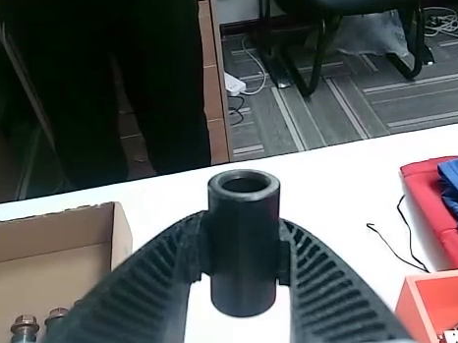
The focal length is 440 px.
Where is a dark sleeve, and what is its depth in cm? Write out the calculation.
Pixel: (244, 241)
Edge pixels: (244, 169), (244, 316)
Apparent span = 316 - 169 = 147 px
Actual span ≈ 4.7 cm
Distance = focal length * actual span / apparent span = 440 * 4.7 / 147 = 14.1 cm
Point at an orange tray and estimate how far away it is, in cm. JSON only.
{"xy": [416, 311], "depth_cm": 30.1}
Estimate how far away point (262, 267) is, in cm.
13.6
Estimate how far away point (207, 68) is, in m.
1.17
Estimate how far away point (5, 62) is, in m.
1.64
